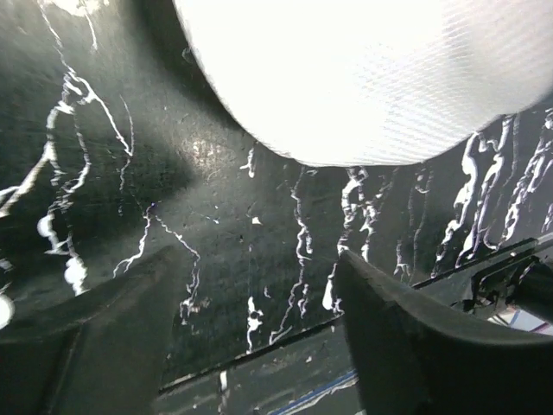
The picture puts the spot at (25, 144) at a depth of 0.143 metres.
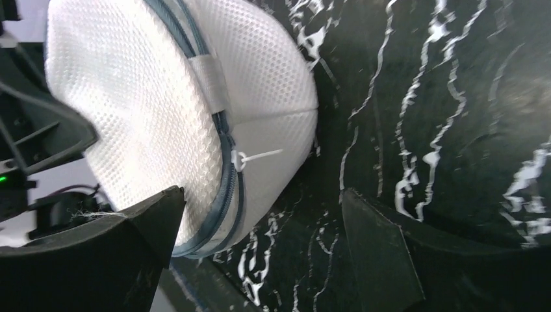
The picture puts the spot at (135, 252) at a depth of 0.095 metres.
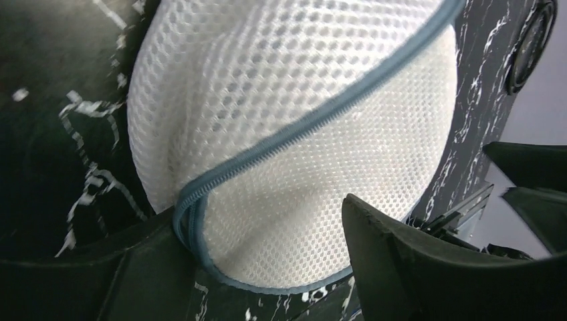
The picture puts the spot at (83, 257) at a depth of 0.067 metres.
